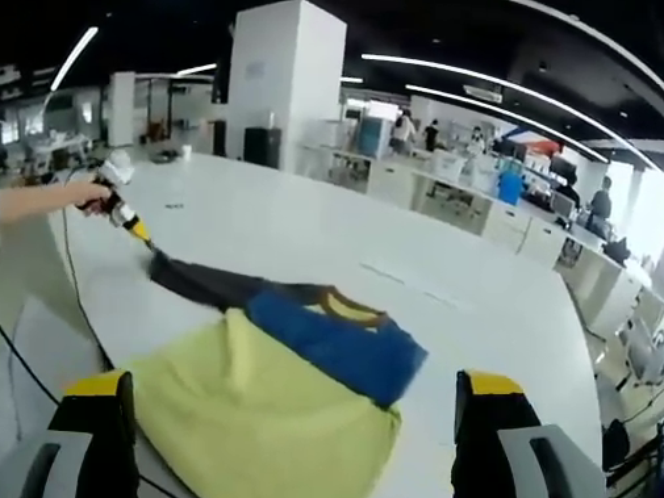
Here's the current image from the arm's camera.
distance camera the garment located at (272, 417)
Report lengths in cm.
Around 29.6 cm.

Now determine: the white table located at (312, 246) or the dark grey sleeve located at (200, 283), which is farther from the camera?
It's the white table.

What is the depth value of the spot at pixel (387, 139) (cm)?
The camera is 250.7 cm from the spot at pixel (387, 139).

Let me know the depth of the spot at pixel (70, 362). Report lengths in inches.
The spot at pixel (70, 362) sits about 10.3 in away.

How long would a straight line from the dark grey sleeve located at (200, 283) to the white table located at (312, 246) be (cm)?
~32.3 cm

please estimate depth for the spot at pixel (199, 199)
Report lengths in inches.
36.9 in.

